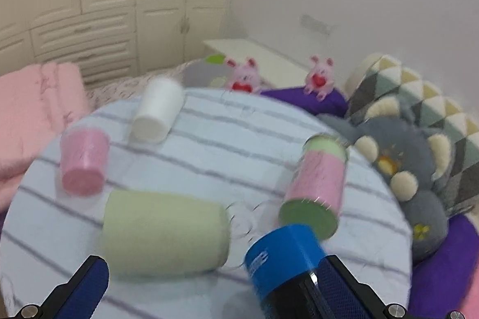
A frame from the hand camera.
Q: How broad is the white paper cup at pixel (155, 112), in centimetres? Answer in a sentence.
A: The white paper cup at pixel (155, 112) has a width of 5.8 cm.
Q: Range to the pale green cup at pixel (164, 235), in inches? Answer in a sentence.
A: Relative to the camera, the pale green cup at pixel (164, 235) sits at a depth of 7.5 in.
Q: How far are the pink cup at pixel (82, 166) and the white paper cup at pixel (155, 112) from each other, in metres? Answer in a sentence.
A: A straight line from the pink cup at pixel (82, 166) to the white paper cup at pixel (155, 112) would be 0.127 m long.
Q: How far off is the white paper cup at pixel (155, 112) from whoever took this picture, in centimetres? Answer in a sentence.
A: The white paper cup at pixel (155, 112) lies at roughly 32.8 cm from the camera.
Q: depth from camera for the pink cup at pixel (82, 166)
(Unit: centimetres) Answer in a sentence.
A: Looking through the camera, the pink cup at pixel (82, 166) is about 25.2 cm away.
